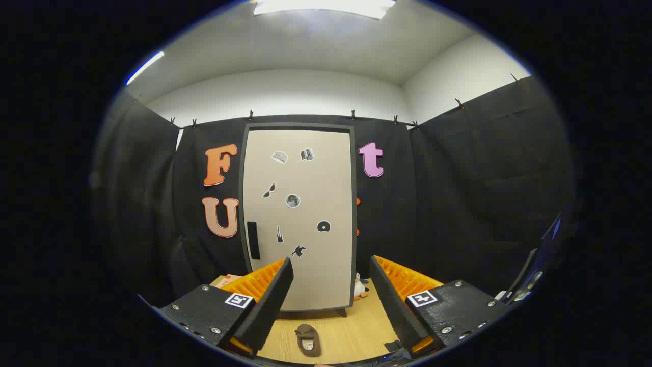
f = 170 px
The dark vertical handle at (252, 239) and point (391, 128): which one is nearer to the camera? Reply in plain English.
The dark vertical handle at (252, 239), by the look of it.
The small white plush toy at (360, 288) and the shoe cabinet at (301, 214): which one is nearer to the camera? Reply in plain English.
The shoe cabinet, by the look of it.
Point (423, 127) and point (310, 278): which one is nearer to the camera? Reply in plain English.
Point (310, 278), by the look of it.
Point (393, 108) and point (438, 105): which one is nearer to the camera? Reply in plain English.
Point (438, 105), by the look of it.
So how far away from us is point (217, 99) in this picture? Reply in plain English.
Maybe 103.3cm.
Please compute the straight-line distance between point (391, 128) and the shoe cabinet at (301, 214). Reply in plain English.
roughly 108.0cm
